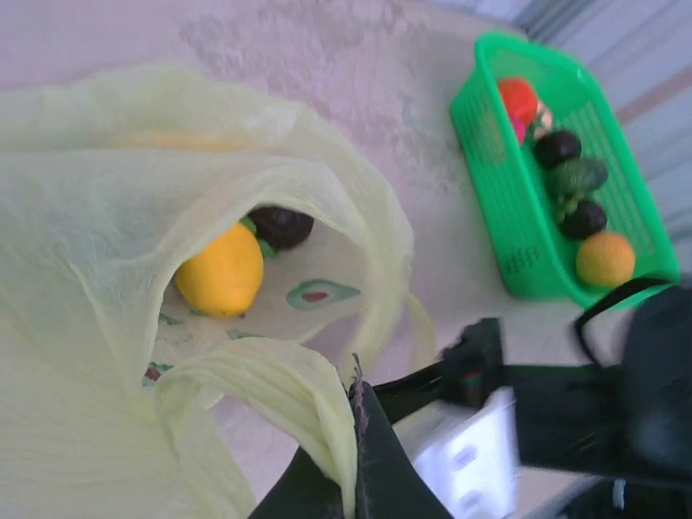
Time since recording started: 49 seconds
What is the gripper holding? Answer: The edge of a thin, pale yellow-green bag
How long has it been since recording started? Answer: It has been 49 seconds since recording started.
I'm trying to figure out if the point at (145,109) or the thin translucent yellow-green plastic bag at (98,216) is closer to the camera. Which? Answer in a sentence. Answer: Comparing the point at (145,109) and the thin translucent yellow-green plastic bag at (98,216), the smaller distance from the camera belongs to the thin translucent yellow-green plastic bag at (98,216).
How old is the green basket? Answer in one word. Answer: Unknown
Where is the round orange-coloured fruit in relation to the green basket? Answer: The round orange-coloured fruit is in the green basket.
